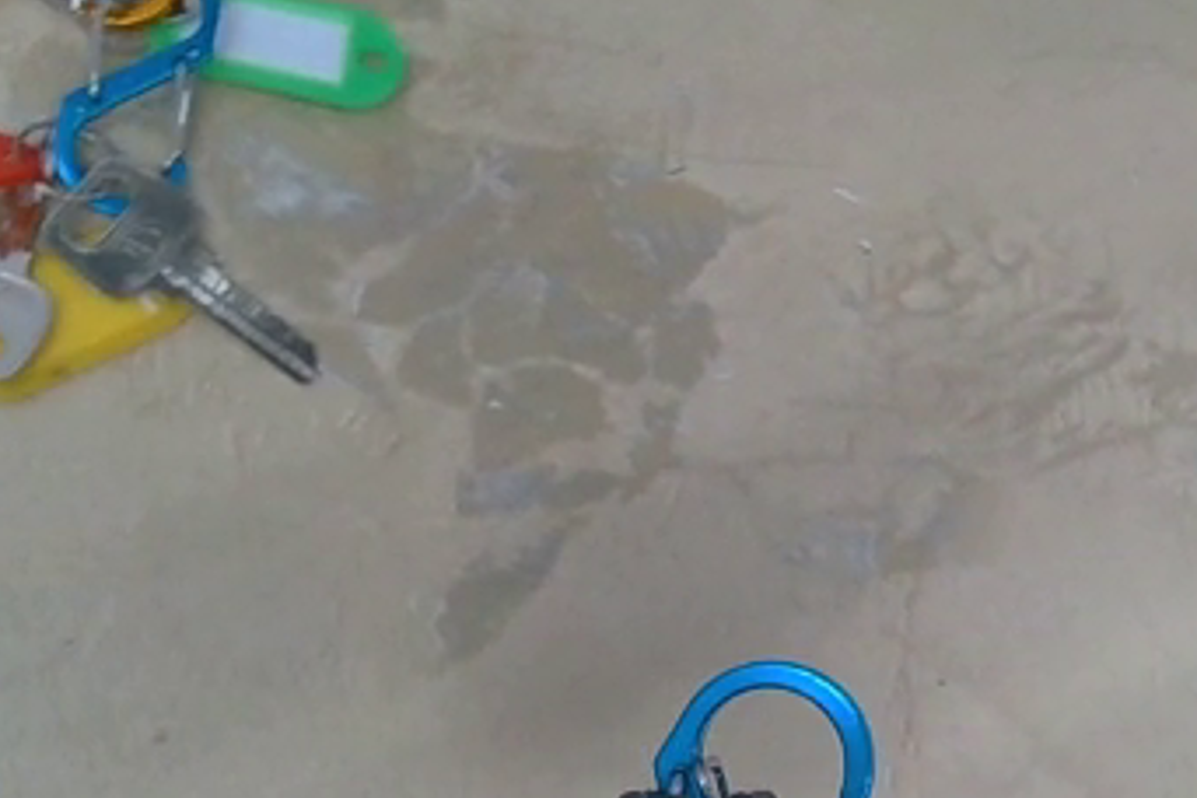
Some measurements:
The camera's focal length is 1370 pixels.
From the camera's view, does putting your hand on the left side of the green-tagged key @ (288, 43) and pushing move the green-tagged key @ (288, 43) toward the yellow-tagged key @ (96, 323)?
Options: no | yes
-> no
If you edit the photo so the green-tagged key @ (288, 43) and the yellow-tagged key @ (96, 323) trade places, would the green-tagged key @ (288, 43) then be on the left or right of the yellow-tagged key @ (96, 323)?
Options: right | left
-> left
